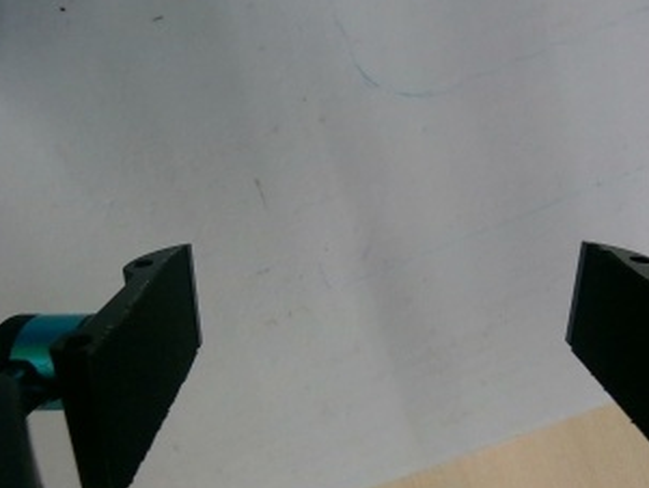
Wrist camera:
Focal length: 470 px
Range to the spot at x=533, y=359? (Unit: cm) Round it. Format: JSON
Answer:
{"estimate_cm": 25}
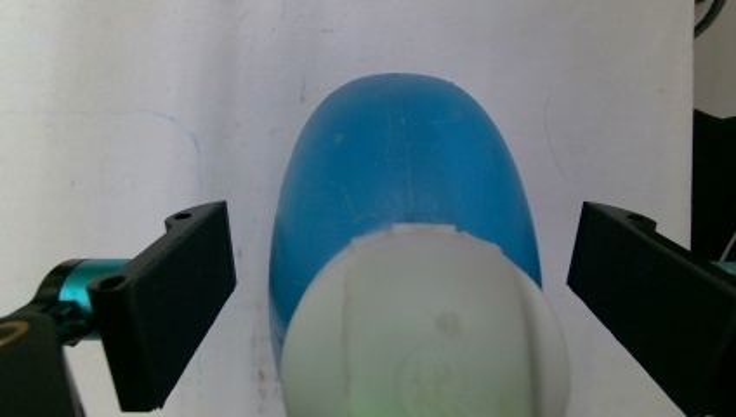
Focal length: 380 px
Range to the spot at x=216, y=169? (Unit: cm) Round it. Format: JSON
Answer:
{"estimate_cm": 23}
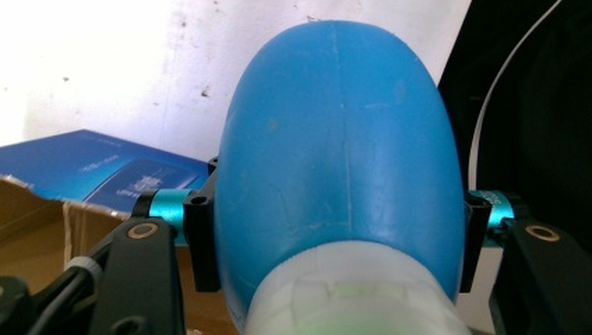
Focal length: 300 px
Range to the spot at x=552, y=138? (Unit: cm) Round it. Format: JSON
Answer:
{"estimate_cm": 38}
